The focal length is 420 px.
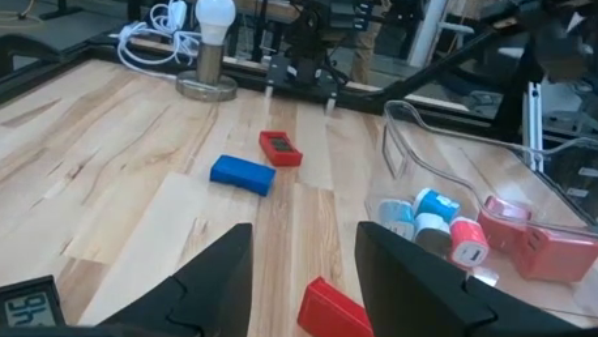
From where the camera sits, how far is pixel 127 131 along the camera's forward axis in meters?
0.496

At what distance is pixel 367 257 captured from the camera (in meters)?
0.097

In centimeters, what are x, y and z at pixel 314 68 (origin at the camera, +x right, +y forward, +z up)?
(2.4, 72.4, 17.0)

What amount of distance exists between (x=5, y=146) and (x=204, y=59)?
318 millimetres

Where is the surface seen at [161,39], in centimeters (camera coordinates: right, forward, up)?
(-25.4, 75.9, 23.6)

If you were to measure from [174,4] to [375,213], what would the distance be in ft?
1.812

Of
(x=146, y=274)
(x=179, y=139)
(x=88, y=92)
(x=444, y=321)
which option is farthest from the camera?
(x=88, y=92)

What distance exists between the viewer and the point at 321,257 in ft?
1.201

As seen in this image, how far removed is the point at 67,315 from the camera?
0.839 feet

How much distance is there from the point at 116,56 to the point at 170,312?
75.1 cm

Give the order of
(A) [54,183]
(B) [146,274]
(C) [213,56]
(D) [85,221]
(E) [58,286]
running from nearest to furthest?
(E) [58,286], (B) [146,274], (D) [85,221], (A) [54,183], (C) [213,56]

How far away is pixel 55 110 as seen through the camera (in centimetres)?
50.4

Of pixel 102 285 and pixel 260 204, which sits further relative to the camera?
pixel 260 204

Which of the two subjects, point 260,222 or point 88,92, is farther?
point 88,92

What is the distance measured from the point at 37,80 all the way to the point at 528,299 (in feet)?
2.089

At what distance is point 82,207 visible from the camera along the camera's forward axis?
352 millimetres

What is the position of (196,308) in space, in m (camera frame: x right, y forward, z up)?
(-0.015, 0.062, -0.021)

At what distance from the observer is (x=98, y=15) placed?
15.074ft

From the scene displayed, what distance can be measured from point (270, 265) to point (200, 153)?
0.196m

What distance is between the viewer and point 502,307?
0.065m

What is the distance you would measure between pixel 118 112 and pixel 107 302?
1.075 ft

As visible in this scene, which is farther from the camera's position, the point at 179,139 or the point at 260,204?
the point at 179,139

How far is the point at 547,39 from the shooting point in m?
0.438
